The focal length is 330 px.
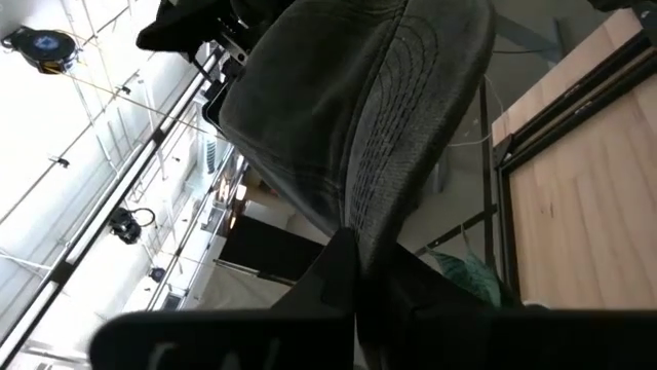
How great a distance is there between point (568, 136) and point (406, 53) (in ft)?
2.023

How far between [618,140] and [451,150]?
8.570ft

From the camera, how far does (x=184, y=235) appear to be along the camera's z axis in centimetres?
493.1

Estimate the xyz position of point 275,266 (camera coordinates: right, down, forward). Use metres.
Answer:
(-0.826, 1.167, 4.934)

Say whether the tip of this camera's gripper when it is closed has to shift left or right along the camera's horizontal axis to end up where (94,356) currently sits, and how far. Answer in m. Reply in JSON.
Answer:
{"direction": "left", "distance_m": 0.036}

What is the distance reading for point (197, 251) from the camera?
4.899 m

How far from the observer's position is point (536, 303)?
510 millimetres

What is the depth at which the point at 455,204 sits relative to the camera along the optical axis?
2565 mm

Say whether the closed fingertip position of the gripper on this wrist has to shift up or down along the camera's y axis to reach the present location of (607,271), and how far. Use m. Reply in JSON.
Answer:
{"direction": "down", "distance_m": 0.090}

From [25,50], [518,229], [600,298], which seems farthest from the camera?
[25,50]

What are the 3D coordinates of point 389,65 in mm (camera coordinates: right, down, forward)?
(19, -40, 107)

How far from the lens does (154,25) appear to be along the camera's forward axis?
0.208 m

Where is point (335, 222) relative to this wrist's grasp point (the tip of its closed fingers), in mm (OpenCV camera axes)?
(-9, -5, 22)

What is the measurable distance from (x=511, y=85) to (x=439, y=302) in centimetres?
279.9

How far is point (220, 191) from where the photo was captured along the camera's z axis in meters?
5.178

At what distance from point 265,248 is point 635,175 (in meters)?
4.922

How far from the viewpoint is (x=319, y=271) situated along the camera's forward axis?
7.4 centimetres

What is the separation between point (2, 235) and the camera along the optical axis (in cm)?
293.3

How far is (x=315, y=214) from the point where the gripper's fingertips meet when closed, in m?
0.038

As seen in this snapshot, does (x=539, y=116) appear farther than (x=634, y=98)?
Yes

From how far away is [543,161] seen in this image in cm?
61.1

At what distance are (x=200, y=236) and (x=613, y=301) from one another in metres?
5.158

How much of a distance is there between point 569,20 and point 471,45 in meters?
2.651

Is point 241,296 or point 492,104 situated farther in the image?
point 241,296

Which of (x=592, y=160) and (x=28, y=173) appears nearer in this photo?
(x=592, y=160)

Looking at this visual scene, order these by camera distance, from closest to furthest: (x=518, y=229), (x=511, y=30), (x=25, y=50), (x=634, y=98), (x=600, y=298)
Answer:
(x=600, y=298) < (x=634, y=98) < (x=518, y=229) < (x=511, y=30) < (x=25, y=50)

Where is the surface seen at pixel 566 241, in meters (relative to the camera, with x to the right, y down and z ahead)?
(0.361, 0.081, 0.506)
